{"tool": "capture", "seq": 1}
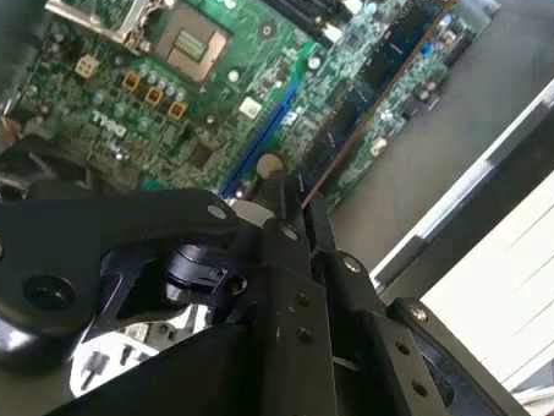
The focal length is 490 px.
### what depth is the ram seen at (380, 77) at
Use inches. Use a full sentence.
The camera sees the ram seen at (380, 77) at a depth of 5.6 in.

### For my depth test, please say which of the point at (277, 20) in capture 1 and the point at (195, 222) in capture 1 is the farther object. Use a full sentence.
Between the point at (277, 20) in capture 1 and the point at (195, 222) in capture 1, the one lying at greater depth is the point at (277, 20) in capture 1.

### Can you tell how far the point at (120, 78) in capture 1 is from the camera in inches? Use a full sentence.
Relative to the camera, the point at (120, 78) in capture 1 sits at a depth of 13.5 in.

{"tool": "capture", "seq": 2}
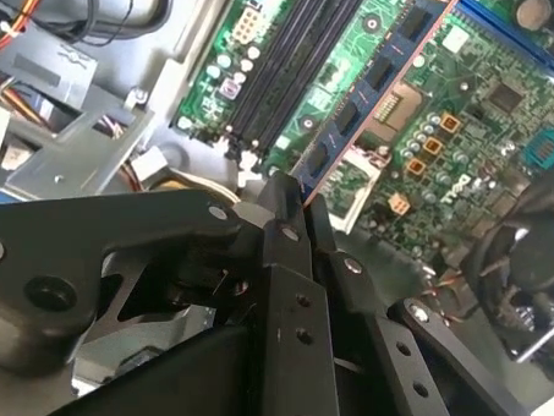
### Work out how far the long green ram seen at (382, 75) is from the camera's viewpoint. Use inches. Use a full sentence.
From where the picture was taken, the long green ram seen at (382, 75) is about 5.7 in away.

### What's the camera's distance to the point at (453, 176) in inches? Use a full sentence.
From where the picture was taken, the point at (453, 176) is about 13.8 in away.

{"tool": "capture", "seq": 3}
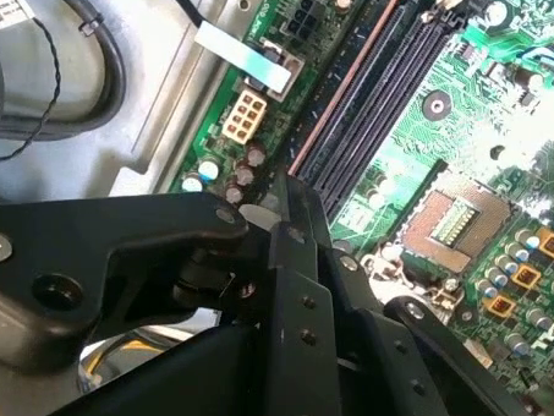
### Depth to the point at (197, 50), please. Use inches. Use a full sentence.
The point at (197, 50) has a depth from the camera of 7.7 in.

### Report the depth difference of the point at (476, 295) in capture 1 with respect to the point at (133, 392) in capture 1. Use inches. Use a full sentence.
The depth gap between the point at (133, 392) in capture 1 and the farther point at (476, 295) in capture 1 is 15.1 in.

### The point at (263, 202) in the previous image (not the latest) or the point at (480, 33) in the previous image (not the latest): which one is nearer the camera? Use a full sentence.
Of the point at (480, 33) in the previous image (not the latest) and the point at (263, 202) in the previous image (not the latest), the one nearer the lens is the point at (263, 202) in the previous image (not the latest).

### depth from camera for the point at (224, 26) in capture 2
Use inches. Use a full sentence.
The point at (224, 26) in capture 2 sits 12.0 in from the camera.

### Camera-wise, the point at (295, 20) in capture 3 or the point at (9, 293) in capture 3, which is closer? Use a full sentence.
Between the point at (295, 20) in capture 3 and the point at (9, 293) in capture 3, the lens is nearest to the point at (9, 293) in capture 3.

